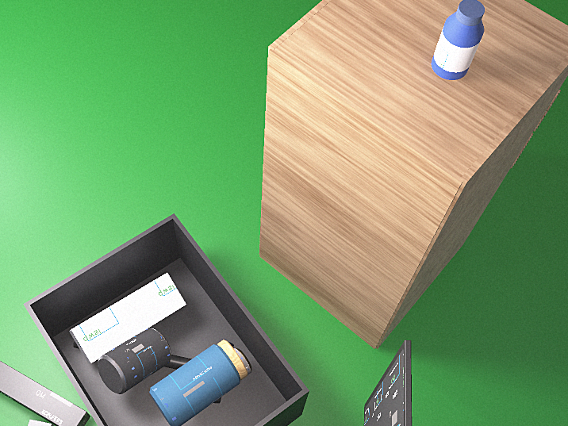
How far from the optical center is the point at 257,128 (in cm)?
158.7

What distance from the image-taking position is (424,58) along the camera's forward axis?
90.1 cm

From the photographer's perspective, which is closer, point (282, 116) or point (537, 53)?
point (537, 53)

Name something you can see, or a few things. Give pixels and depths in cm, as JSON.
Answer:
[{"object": "can", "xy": [134, 360], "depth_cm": 119.5}, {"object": "jar", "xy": [198, 383], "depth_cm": 114.6}, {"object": "bottle", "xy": [459, 40], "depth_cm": 82.6}]

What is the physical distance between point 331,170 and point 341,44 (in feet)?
0.60

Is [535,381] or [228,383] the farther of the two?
[535,381]

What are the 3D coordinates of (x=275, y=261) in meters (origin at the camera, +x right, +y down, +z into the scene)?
(-0.016, 0.095, 1.392)

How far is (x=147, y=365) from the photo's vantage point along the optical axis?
1211 mm

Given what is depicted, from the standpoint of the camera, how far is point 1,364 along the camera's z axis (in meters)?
1.26

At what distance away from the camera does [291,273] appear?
1.38m

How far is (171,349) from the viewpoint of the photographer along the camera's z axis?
133.0cm

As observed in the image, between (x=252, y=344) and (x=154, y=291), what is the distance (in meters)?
0.20

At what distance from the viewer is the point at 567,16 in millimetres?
1800

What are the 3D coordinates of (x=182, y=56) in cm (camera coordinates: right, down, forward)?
(-24.1, -37.2, 167.6)

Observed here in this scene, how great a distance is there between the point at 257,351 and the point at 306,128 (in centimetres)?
48.4

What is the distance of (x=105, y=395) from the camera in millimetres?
1283

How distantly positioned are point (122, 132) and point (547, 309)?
97.0 cm

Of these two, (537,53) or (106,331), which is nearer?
(537,53)
